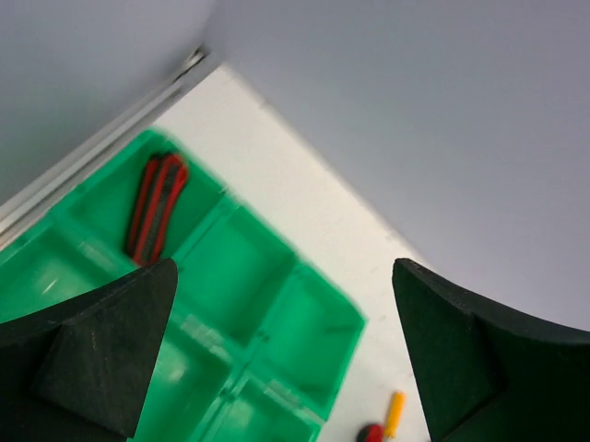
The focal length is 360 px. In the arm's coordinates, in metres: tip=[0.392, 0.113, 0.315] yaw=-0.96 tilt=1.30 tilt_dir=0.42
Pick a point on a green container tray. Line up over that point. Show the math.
Green container tray: at (261, 338)
Spot straight below the gripper: (138, 324)
Error right in the picture ~ 0.113 m
Error up in the picture ~ -0.016 m
Picture right, in the arm's axes = (cos(yaw), sin(yaw)) = (cos(-0.96), sin(-0.96)) = (0.574, -0.819)
Picture up, in the arm's axes = (-sin(yaw), cos(yaw)) = (0.819, 0.574)
Move = error right * picture right + error up * picture up = 0.113 * (0.574, -0.819) + (-0.016) * (0.819, 0.574) = (0.052, -0.102) m
Goal = tip + move = (0.392, 0.113) + (0.052, -0.102) = (0.444, 0.011) m
Length of the move = sqrt(0.052**2 + (-0.102)**2) = 0.114 m
Lined up before the move (within 0.02 m)? 0.114 >= 0.02, so no
